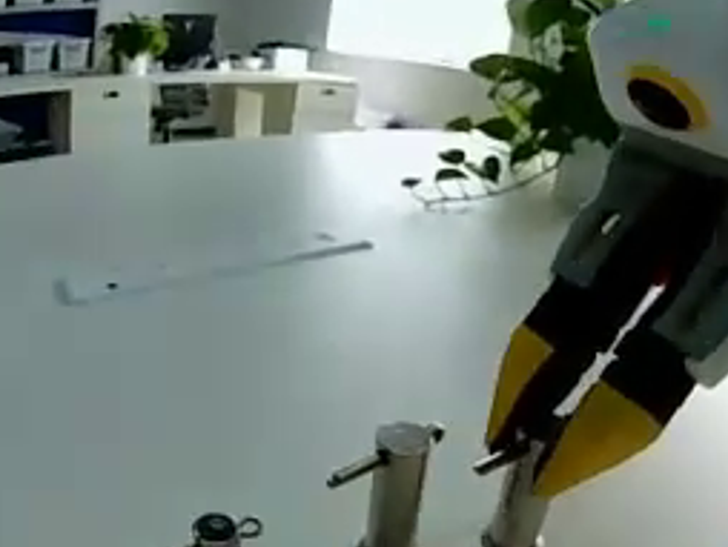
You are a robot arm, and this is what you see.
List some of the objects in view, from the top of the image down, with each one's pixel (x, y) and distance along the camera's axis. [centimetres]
1. black monitor: [190, 35]; 331.1 cm
2. green potted plant: [136, 41]; 273.2 cm

